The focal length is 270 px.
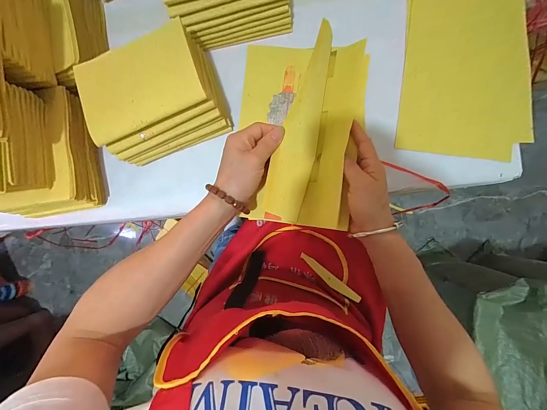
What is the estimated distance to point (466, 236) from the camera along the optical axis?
1265 mm

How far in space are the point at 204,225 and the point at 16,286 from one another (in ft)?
5.447

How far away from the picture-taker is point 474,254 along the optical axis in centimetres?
126.5

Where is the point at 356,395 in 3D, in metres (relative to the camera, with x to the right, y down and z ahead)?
(0.055, 0.127, 0.178)

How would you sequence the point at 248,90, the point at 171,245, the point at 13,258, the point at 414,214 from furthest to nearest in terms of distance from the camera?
the point at 13,258 > the point at 414,214 > the point at 248,90 > the point at 171,245

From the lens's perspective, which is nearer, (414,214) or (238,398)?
(238,398)

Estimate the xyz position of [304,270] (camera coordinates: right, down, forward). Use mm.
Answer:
(54, 115, 468)

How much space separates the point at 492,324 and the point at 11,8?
112.3cm

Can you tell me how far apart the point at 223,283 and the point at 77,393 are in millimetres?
301

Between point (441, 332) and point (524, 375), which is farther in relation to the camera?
point (524, 375)

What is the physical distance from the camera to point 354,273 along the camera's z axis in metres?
0.459

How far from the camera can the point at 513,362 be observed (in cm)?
69.2

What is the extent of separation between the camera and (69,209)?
394mm

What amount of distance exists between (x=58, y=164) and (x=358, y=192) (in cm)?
38.8

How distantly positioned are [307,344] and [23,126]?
40.8 centimetres

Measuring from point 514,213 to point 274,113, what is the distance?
1.399m

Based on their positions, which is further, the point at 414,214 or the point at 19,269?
the point at 19,269

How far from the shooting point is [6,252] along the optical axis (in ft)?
4.625

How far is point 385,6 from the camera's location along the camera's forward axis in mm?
398

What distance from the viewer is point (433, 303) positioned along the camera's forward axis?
0.285 meters

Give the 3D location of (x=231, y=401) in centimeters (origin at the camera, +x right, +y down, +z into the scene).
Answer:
(-2.6, 12.3, 16.7)

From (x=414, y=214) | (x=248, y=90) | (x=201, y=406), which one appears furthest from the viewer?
(x=414, y=214)

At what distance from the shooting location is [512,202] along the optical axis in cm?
122.1
